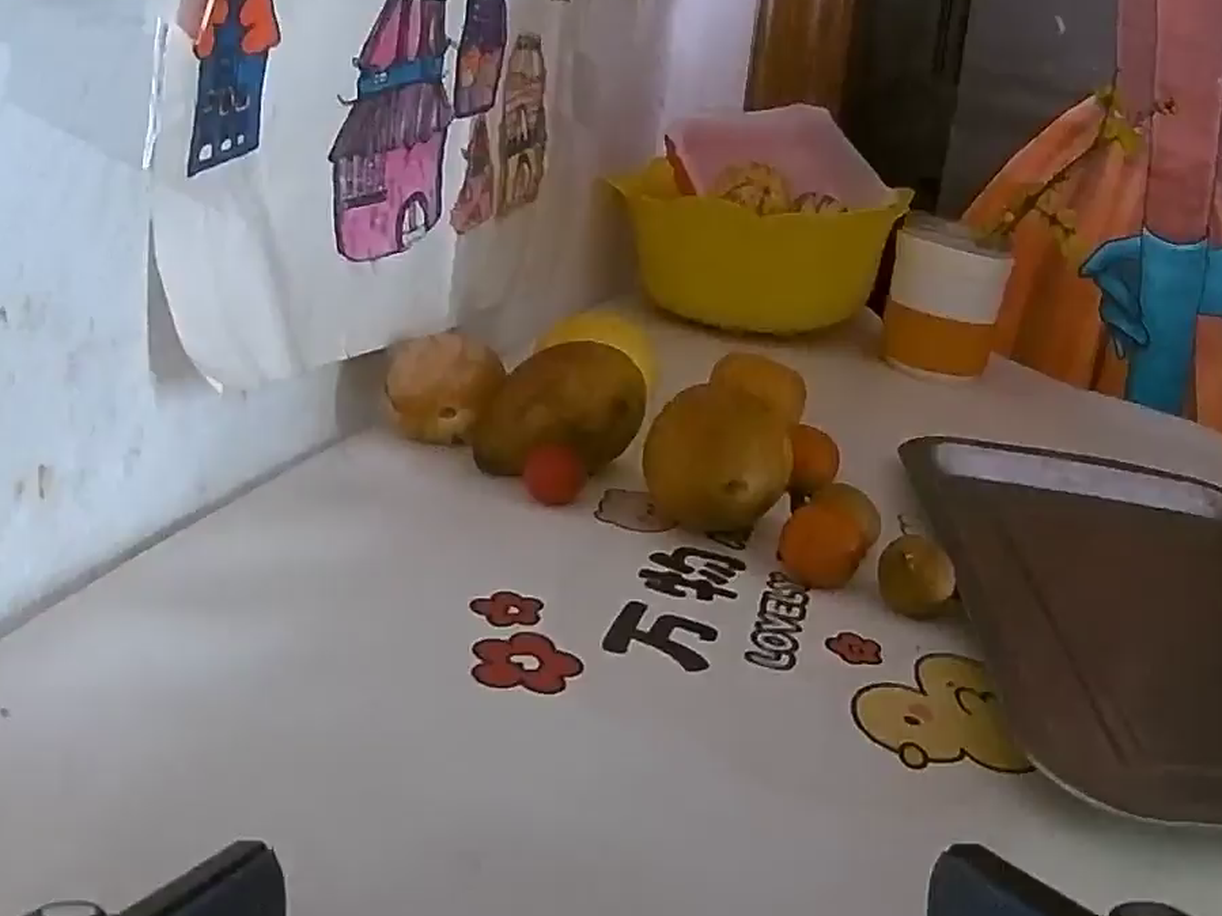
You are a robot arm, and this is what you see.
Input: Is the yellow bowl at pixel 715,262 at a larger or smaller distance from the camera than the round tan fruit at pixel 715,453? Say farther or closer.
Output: Farther.
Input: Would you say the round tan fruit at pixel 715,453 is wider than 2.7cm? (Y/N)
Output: Y.
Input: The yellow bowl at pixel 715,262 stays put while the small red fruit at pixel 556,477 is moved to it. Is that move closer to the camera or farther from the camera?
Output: Farther.
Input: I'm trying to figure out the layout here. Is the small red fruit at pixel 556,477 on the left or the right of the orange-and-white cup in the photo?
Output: Left.
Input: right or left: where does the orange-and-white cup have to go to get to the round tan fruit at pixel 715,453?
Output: Left.
